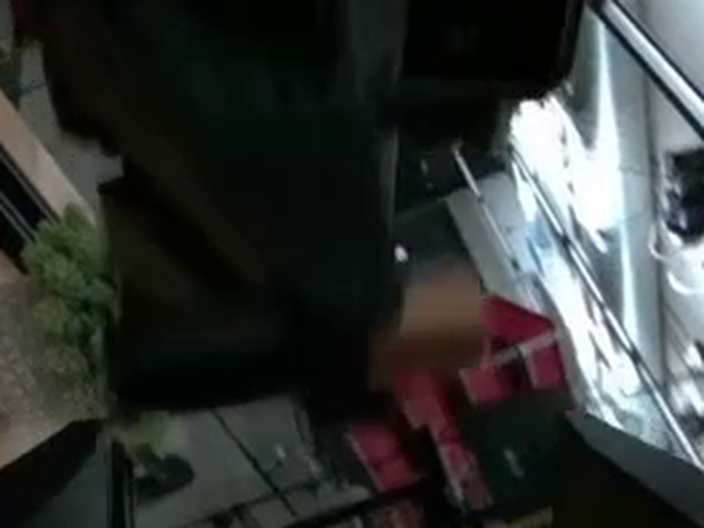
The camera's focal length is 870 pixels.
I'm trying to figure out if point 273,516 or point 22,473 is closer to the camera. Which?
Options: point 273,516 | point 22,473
point 22,473
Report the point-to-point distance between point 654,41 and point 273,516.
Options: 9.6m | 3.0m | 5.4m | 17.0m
3.0m
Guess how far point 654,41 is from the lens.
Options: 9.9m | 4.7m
4.7m
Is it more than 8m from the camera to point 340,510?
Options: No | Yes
No
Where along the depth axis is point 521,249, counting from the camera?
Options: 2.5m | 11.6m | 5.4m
5.4m
